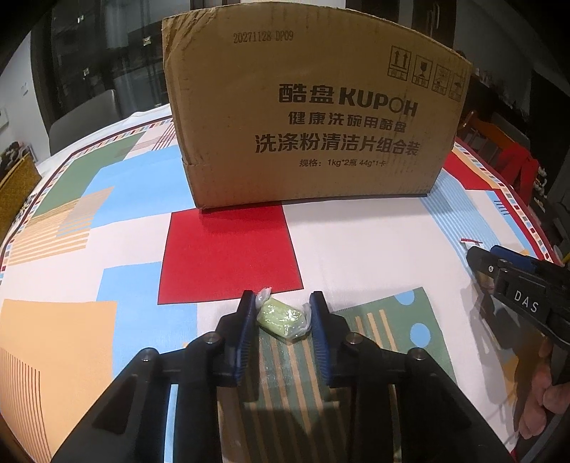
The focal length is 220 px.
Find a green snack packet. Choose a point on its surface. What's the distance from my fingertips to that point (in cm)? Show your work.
Where the fingertips would meet: at (282, 299), depth: about 13.1 cm
Green snack packet: at (278, 317), depth: about 11.4 cm
Forward = object depth - fingertip depth = 11.4 - 13.1 = -1.7 cm
Right of the fingertips: about -0.2 cm
Down from the fingertips: about 0.6 cm
Distance = sqrt(forward^2 + right^2 + down^2) = sqrt((-1.7)^2 + (-0.2)^2 + 0.6^2) = 1.8 cm
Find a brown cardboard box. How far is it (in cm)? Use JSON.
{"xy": [291, 100], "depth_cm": 11.2}
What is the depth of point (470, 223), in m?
0.176
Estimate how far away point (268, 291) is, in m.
0.128
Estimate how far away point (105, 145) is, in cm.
31.7
